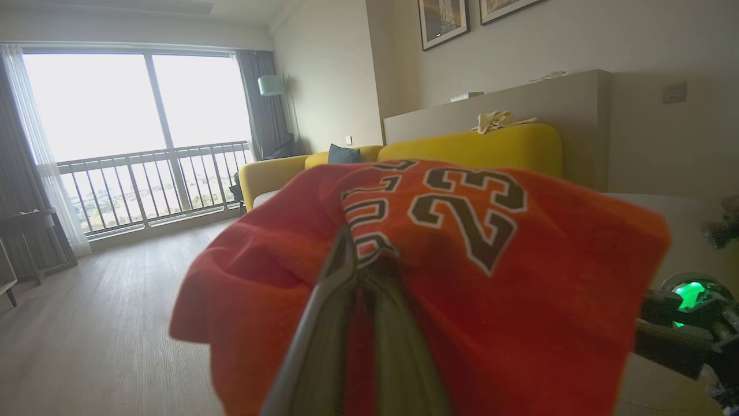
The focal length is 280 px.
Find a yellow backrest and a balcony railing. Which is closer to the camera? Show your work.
Yellow backrest: at (522, 146), depth ≈ 124.4 cm
Balcony railing: at (131, 189), depth ≈ 273.1 cm
Depths: 124.4 < 273.1
Closer: yellow backrest
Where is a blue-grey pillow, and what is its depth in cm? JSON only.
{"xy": [342, 155], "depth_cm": 209.1}
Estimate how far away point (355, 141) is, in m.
2.450
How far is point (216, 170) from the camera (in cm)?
323.7
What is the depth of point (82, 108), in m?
2.439
